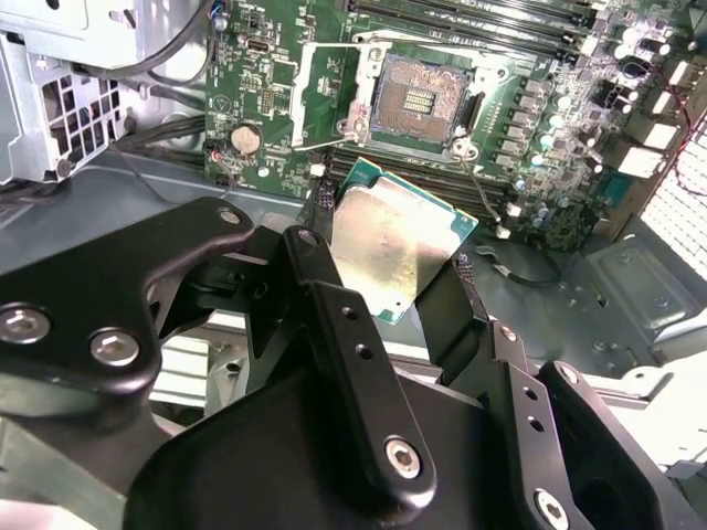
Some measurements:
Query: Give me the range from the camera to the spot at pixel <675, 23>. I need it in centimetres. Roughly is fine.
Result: The spot at pixel <675, 23> sits about 26 cm away.
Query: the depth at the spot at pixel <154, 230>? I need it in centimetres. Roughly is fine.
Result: That's 9 cm.
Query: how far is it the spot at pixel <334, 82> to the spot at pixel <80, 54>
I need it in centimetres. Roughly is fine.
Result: That's roughly 15 cm.
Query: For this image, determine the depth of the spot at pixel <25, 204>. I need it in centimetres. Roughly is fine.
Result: It's about 27 cm away.
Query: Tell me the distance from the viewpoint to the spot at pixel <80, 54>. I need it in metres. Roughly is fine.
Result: 0.21 m.
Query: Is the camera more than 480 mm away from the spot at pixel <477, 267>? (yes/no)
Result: No.
